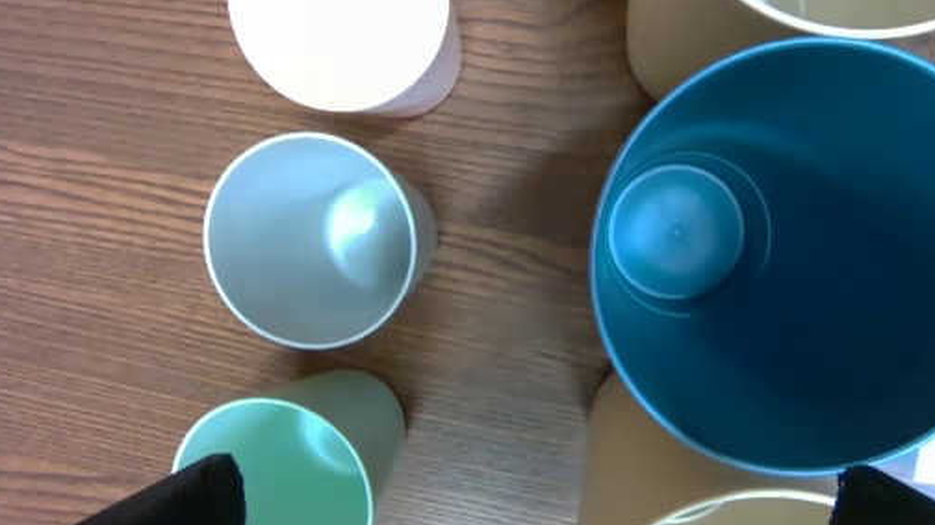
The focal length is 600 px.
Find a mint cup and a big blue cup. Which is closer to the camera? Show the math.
Mint cup: pixel (312, 440), depth ~ 30.4 cm
Big blue cup: pixel (815, 253), depth ~ 21.6 cm
Compare the depths: 21.6 < 30.4
Answer: big blue cup
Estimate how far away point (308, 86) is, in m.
0.21
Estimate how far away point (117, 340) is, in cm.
30.8
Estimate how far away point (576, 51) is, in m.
0.28
